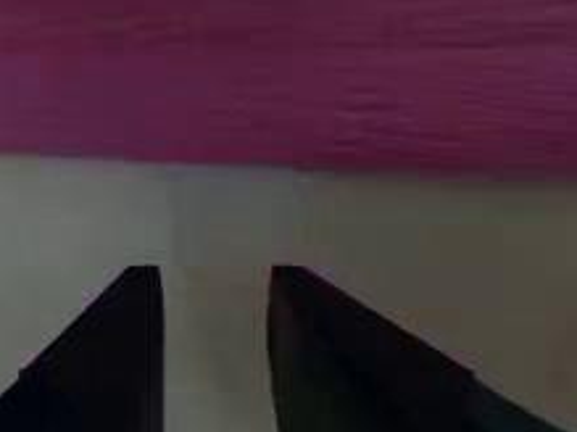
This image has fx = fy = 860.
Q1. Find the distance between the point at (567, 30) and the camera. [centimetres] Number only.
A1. 11.0

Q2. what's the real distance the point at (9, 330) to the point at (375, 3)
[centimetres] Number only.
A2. 7.3

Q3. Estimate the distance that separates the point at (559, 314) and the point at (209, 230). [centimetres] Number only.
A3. 4.6

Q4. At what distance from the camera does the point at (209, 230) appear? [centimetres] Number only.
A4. 12.3

